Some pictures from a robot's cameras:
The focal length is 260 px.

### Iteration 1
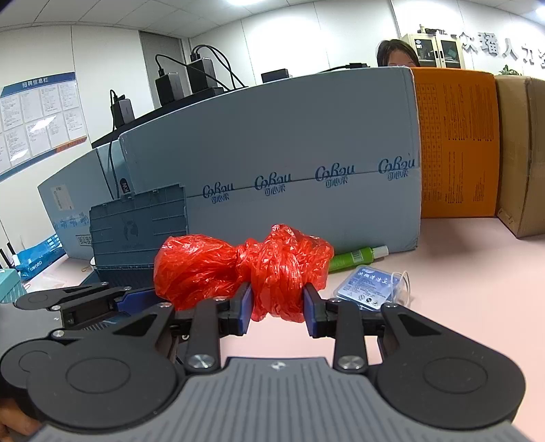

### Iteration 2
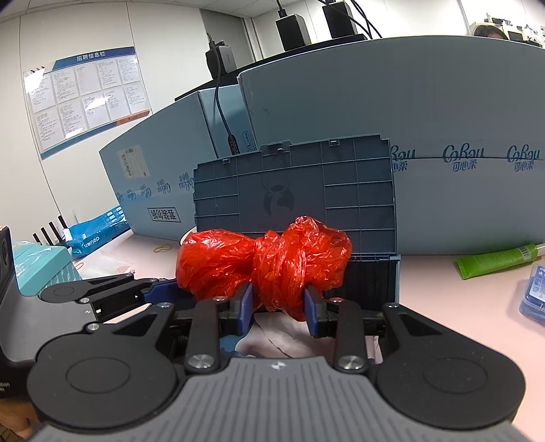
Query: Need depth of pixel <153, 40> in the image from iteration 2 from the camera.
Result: Approximately 1998 mm
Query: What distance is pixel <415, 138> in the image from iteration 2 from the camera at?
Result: Approximately 242 mm
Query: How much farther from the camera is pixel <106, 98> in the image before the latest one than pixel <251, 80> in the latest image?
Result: 1851 mm
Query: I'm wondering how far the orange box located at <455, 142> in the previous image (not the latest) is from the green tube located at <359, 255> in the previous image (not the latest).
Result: Approximately 282 mm
